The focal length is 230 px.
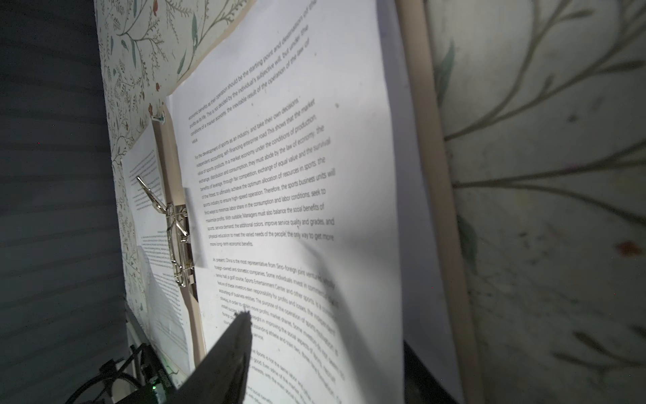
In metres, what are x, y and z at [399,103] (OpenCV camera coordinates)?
(0.033, -0.033, 0.084)

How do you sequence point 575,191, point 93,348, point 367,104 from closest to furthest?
1. point 575,191
2. point 367,104
3. point 93,348

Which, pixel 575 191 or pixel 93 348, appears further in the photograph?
pixel 93 348

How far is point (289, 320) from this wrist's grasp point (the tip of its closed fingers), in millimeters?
50

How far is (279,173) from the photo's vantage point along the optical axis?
128 mm

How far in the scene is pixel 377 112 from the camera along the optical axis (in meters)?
0.089

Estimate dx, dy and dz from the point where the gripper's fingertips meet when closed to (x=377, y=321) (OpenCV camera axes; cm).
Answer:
(2.9, 0.0, 0.3)

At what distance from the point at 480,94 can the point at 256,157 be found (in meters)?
0.112

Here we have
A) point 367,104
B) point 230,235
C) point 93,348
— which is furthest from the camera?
point 93,348

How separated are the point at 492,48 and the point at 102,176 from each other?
690 millimetres

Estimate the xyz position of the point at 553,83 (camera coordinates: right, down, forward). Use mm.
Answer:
(67, -29, 63)

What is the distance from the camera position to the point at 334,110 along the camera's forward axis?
100mm

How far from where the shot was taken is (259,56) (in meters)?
0.131

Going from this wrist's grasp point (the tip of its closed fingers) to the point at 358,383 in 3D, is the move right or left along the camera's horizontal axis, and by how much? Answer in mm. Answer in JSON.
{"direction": "right", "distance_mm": 23}

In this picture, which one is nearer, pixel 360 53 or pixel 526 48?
pixel 526 48

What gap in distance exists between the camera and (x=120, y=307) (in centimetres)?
56.8

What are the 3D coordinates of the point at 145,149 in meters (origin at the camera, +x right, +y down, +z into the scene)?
(-0.217, -0.058, 0.298)

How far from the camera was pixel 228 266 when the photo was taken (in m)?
0.178

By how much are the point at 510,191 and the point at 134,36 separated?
1.371 feet

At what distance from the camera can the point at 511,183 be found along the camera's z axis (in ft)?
0.231

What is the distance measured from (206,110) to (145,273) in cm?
32.7

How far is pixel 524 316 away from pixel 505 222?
0.093 feet

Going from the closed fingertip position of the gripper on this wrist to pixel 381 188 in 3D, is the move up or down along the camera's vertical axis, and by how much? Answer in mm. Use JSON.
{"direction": "up", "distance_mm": 54}

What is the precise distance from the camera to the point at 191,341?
25.8cm

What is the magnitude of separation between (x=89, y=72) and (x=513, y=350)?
0.734 metres

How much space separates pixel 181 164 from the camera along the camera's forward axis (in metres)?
0.212

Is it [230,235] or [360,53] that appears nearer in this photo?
[360,53]
